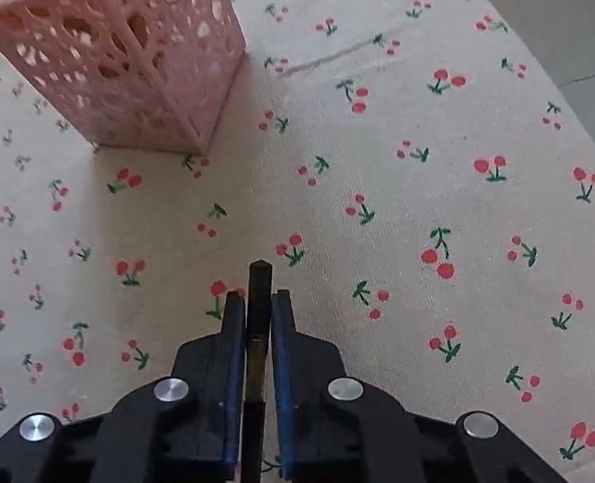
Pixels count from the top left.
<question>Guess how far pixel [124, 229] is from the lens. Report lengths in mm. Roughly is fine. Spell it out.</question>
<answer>one hundred seventy-nine millimetres</answer>
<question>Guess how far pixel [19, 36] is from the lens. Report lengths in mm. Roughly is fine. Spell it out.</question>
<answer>one hundred eighteen millimetres</answer>
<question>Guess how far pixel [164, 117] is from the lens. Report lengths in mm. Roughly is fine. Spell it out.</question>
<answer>one hundred fifty-seven millimetres</answer>
